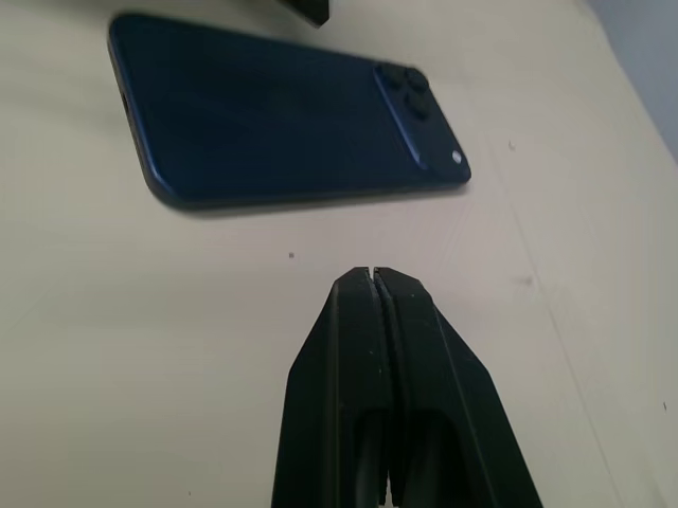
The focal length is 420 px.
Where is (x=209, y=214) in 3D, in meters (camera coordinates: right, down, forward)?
(-0.041, -0.013, 0.139)

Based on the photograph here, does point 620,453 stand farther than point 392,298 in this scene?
Yes

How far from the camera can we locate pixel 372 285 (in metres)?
0.082

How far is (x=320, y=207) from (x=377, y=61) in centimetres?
10.9

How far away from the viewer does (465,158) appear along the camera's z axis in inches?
9.20

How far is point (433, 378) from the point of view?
61 mm

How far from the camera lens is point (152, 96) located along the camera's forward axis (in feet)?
0.460

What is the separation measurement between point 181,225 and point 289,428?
0.091 meters

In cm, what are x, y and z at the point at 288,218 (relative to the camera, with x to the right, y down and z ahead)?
(-1.7, -1.3, 15.6)

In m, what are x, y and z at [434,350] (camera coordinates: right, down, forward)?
(0.016, 0.015, 0.065)

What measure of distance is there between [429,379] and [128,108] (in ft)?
0.429

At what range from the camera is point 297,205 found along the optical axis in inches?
6.39

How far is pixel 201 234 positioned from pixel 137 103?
0.049m

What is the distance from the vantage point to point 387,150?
198 millimetres

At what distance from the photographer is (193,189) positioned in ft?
0.438

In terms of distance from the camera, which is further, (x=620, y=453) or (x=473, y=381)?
(x=620, y=453)

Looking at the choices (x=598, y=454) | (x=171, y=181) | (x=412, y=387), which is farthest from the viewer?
(x=598, y=454)

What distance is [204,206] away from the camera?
137mm

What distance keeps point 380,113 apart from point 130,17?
114mm

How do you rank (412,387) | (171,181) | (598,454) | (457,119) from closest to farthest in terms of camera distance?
1. (412,387)
2. (171,181)
3. (598,454)
4. (457,119)

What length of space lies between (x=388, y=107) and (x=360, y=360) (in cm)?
17.7

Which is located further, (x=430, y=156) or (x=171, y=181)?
(x=430, y=156)

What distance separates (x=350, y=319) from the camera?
0.232ft
